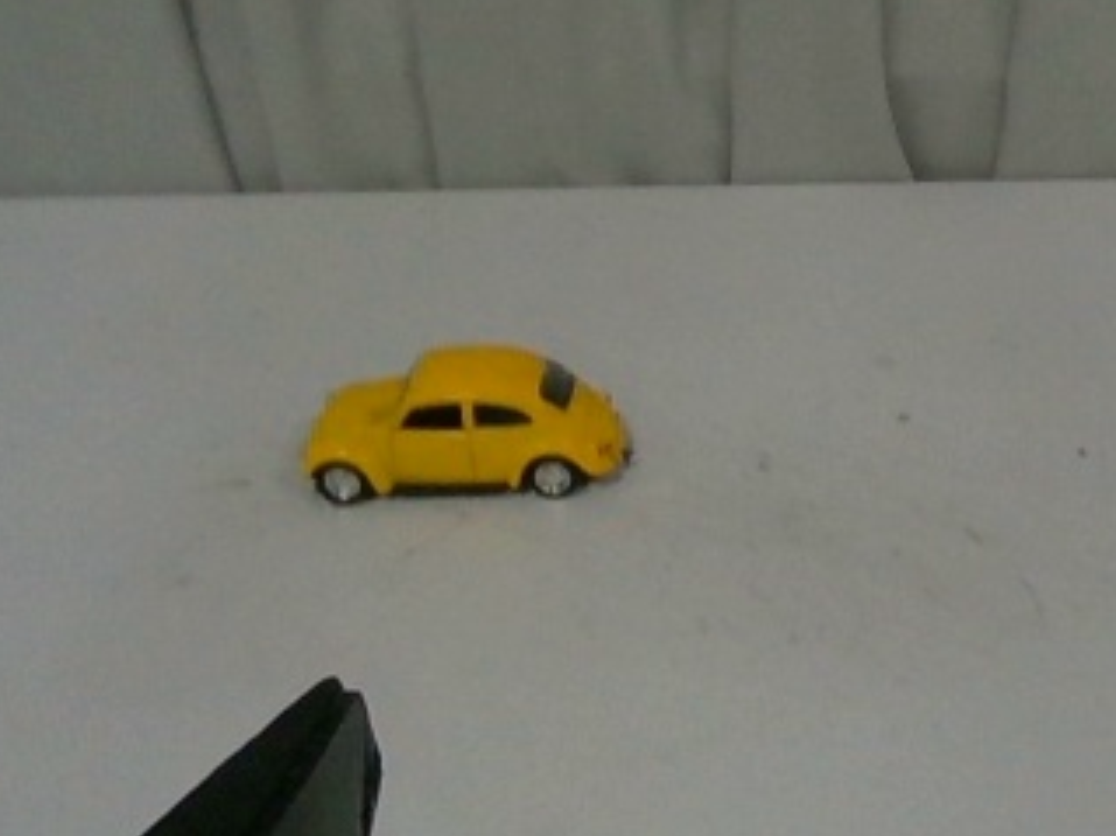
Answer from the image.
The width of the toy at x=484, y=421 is 5.2 centimetres.
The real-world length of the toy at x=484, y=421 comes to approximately 10.8 centimetres.
